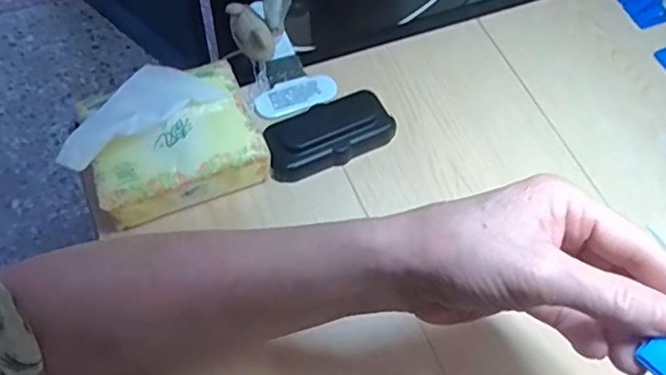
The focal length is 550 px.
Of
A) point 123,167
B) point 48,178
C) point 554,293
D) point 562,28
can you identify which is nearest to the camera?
point 554,293

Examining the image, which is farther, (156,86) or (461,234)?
(156,86)

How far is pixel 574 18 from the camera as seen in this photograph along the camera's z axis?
0.563m

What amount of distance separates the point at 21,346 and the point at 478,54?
17.36 inches

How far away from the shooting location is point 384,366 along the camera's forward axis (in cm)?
37.7

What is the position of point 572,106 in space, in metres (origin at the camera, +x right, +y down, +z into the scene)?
(0.223, -0.075, 0.506)

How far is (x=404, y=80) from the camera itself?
0.506 metres

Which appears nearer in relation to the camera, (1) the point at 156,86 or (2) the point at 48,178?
(1) the point at 156,86

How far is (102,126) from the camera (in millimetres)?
344

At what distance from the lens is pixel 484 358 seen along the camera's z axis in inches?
15.38

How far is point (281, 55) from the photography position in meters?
0.486

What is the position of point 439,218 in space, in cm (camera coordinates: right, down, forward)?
(5.0, 1.4, 25.5)

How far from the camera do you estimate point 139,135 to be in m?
0.378

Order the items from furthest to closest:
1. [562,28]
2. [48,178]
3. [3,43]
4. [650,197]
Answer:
[3,43] → [48,178] → [562,28] → [650,197]

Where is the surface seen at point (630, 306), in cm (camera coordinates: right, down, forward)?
(12.6, 5.0, 23.1)

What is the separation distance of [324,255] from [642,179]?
1.133 ft

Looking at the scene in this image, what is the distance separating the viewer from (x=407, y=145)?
472 millimetres

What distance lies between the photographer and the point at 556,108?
1.648 feet

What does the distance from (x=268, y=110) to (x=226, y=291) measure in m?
0.232

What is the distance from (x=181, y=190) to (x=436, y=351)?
0.704 ft

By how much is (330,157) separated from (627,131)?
10.93 inches

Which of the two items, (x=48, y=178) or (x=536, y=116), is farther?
(x=48, y=178)

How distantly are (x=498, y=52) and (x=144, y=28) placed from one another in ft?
5.113
